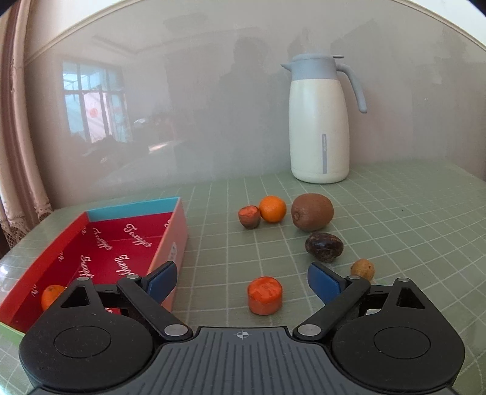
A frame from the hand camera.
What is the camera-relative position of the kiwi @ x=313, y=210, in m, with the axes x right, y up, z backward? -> 0.088, -0.001, -0.273
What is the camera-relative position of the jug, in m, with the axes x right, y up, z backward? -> 0.143, 0.180, -0.386
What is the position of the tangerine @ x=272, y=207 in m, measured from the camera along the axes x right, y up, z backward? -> 0.041, 0.003, -0.311
